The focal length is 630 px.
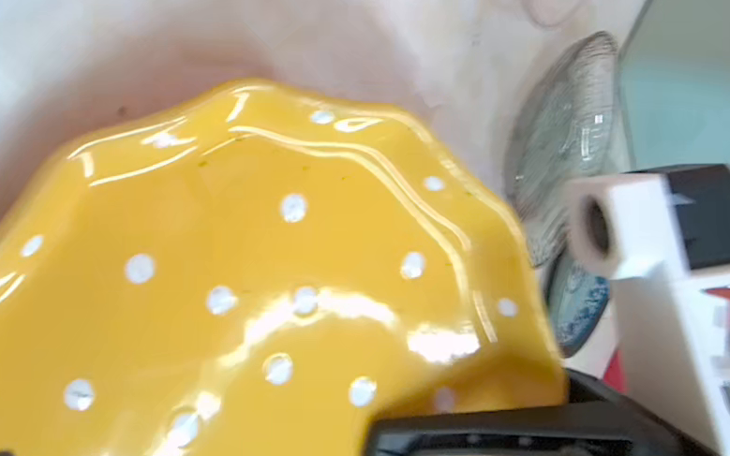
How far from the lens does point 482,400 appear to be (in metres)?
0.23

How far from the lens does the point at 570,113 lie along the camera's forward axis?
0.46 meters

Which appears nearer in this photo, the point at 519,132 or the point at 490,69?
the point at 490,69

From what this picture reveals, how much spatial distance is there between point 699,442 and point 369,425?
0.334 feet

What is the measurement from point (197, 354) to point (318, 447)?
0.05 metres

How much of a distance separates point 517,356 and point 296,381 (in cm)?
7.7

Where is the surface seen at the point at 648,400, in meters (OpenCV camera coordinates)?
(0.096, 0.053, 0.242)

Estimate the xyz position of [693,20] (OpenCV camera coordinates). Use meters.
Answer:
(0.226, -0.139, 0.452)

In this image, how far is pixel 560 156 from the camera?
47.1cm

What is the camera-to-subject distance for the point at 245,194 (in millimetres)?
187

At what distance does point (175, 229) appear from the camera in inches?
7.04

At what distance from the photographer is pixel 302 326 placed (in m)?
0.20

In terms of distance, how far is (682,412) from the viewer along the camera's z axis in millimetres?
227

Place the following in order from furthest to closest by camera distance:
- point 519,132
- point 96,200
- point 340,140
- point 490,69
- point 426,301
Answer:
1. point 519,132
2. point 490,69
3. point 426,301
4. point 340,140
5. point 96,200

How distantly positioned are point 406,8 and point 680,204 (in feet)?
0.43

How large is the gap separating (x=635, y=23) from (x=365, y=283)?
40.4cm

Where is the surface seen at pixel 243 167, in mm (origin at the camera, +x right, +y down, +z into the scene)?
(-37, -18, 186)

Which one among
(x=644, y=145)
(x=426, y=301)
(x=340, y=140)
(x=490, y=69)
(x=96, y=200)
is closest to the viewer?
(x=96, y=200)

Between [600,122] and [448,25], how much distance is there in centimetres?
23.3

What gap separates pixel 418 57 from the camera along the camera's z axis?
0.973 feet

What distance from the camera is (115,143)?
0.16m

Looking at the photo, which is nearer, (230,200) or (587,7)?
(230,200)
